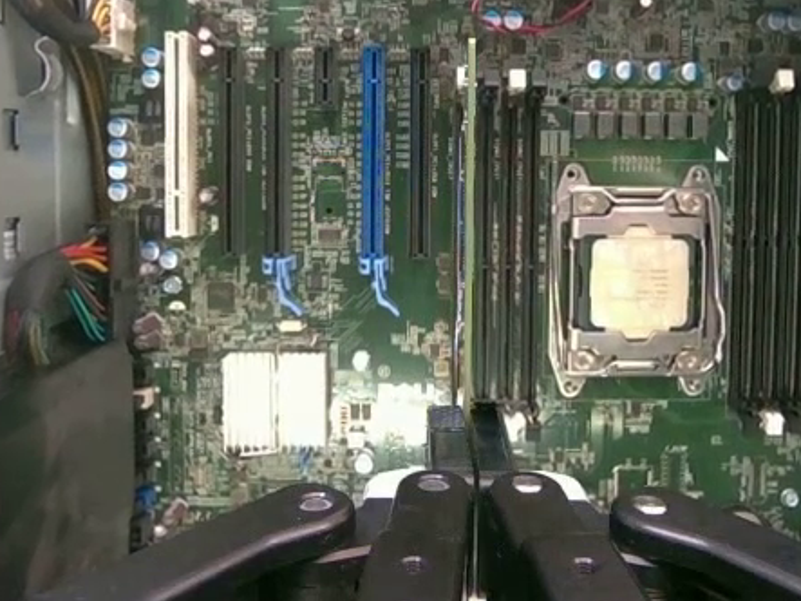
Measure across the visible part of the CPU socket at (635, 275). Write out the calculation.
True size ≈ 8.3 cm
Edge pixels: (634, 188), (637, 376)
Apparent size = √((637 - 634)² + (376 - 188)²) = 188 px
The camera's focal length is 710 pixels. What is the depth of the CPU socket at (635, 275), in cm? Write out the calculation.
Depth = focal length · true size / apparent size = 710 · 8.3 / 188 = 31.3 cm
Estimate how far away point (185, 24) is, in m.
0.31
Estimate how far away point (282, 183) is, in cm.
30.7
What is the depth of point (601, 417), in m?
0.32
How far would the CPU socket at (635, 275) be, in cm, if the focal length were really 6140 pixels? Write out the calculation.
Depth = focal length · true size / apparent size = 6140 · 8.3 / 188 = 271.1 cm
